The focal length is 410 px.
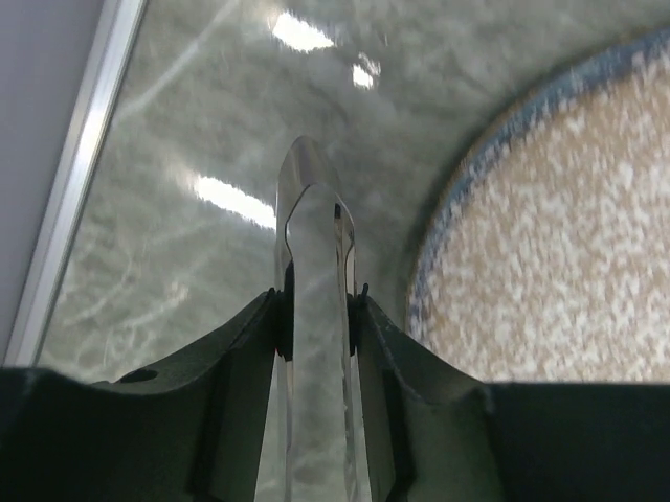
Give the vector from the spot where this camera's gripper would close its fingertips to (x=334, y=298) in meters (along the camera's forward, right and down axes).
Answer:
(0.086, 0.006, 0.008)

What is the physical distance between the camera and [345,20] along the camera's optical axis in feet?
0.590

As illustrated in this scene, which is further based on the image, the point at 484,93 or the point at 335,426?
the point at 335,426

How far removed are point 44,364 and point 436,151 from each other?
0.857 feet

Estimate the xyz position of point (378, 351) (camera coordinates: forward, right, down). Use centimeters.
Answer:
(9.2, 1.0, 2.2)

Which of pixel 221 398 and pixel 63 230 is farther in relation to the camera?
pixel 63 230

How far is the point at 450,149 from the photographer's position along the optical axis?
20.4 centimetres

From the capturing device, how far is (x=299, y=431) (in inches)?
10.86

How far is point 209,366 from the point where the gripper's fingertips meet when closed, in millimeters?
72

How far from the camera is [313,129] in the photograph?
0.198 meters

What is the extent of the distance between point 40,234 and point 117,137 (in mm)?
73

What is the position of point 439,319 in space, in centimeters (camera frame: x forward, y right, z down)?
(23.1, 5.9, 3.7)

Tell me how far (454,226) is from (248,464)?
14.7 cm

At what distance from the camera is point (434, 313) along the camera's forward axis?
0.228m

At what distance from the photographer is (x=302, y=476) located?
29.3 centimetres

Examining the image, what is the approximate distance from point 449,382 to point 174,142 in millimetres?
177

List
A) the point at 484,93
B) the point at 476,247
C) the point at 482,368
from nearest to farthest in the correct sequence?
the point at 484,93 < the point at 476,247 < the point at 482,368

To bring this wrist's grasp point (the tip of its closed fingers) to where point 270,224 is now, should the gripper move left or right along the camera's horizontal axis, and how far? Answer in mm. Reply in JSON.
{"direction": "left", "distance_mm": 27}

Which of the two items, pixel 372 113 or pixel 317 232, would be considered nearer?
pixel 372 113

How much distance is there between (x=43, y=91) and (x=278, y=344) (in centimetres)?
15.1

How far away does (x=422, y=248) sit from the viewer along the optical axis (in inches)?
7.98

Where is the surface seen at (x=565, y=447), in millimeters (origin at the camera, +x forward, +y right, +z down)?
(31, 18, 15)

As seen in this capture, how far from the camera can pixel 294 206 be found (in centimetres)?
21.2

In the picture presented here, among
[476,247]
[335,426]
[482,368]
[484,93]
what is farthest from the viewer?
[335,426]

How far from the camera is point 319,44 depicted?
18.3 centimetres

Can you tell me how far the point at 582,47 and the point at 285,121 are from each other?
14.2 centimetres

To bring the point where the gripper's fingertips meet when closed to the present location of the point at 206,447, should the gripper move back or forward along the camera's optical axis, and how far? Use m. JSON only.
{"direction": "back", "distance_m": 0.081}
